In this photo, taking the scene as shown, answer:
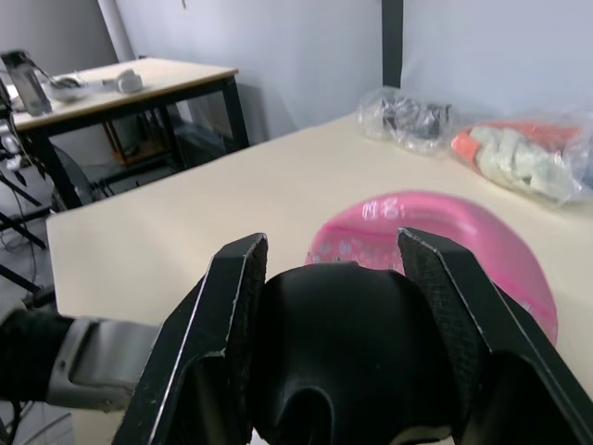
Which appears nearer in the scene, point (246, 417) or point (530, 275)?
point (246, 417)

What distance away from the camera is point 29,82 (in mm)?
1177

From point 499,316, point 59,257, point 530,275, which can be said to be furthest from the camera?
point 59,257

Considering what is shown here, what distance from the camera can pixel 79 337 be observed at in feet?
0.810

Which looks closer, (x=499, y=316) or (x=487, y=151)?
(x=499, y=316)

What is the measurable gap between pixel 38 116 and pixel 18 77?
12.6cm

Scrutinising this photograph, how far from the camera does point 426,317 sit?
0.074 metres

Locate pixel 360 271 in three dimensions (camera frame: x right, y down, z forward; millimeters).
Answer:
(15, 12, 84)

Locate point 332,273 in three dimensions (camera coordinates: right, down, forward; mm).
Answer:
(8, 12, 83)

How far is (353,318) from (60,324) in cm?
25.9

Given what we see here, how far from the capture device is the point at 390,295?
0.254 ft

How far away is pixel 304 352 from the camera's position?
6.6cm

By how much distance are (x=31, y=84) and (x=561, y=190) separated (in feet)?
4.824

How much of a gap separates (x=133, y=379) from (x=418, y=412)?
23.4 centimetres

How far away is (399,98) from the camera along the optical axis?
759mm

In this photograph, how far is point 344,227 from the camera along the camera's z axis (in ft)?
0.931

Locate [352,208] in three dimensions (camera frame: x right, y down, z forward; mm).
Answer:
(44, -9, 287)

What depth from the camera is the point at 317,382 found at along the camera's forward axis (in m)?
0.062

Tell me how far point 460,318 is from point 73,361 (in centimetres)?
26.1

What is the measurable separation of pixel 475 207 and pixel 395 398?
20.5cm

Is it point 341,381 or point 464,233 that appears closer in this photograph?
point 341,381

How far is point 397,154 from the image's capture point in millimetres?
702

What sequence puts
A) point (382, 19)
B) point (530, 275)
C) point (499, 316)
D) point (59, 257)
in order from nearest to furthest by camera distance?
point (499, 316), point (530, 275), point (59, 257), point (382, 19)
